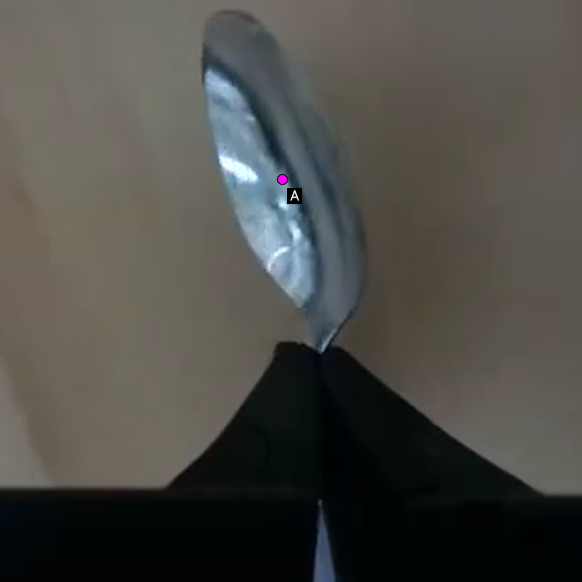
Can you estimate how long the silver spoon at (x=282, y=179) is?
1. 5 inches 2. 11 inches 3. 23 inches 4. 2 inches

4.

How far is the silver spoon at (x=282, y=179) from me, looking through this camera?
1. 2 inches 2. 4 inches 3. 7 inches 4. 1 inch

2.

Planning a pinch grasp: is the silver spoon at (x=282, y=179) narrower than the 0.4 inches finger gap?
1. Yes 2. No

2.

